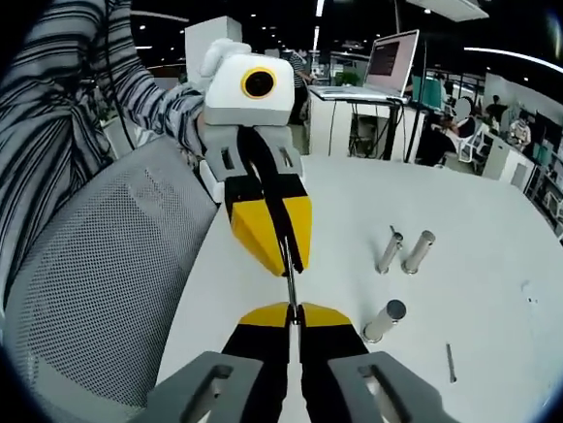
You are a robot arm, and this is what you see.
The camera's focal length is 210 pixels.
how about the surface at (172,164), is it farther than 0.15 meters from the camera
yes
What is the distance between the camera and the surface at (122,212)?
approximately 0.202 meters
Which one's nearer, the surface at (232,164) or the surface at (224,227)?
the surface at (232,164)
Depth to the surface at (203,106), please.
approximately 0.146 meters
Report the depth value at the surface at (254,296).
approximately 0.219 meters
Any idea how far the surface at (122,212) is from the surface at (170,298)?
approximately 0.128 meters
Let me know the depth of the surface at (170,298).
approximately 0.230 meters
